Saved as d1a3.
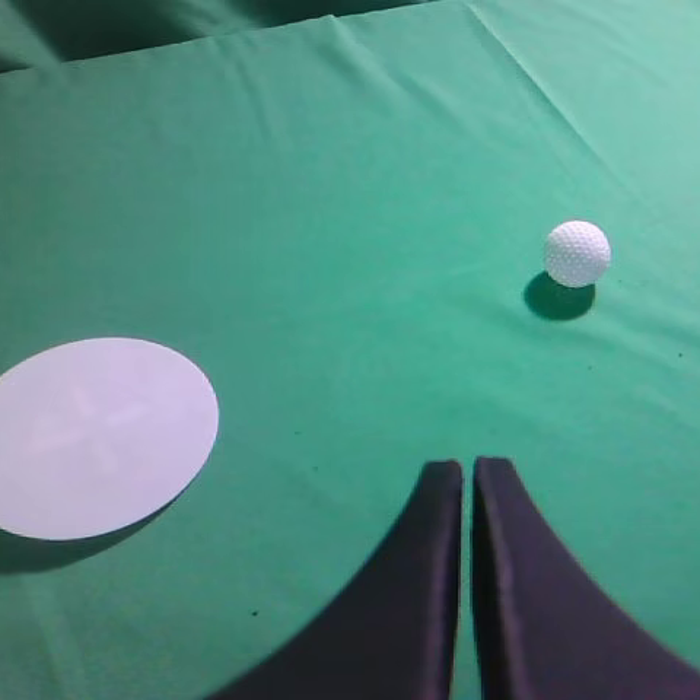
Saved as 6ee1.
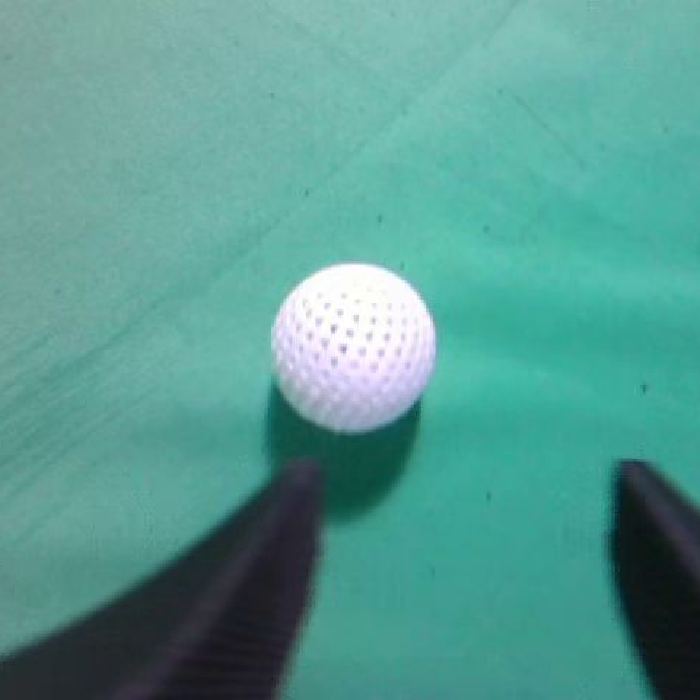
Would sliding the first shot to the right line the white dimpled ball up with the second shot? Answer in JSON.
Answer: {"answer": "no"}
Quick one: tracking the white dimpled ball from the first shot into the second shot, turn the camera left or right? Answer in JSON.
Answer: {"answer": "left"}
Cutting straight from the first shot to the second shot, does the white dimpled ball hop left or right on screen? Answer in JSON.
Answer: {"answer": "left"}
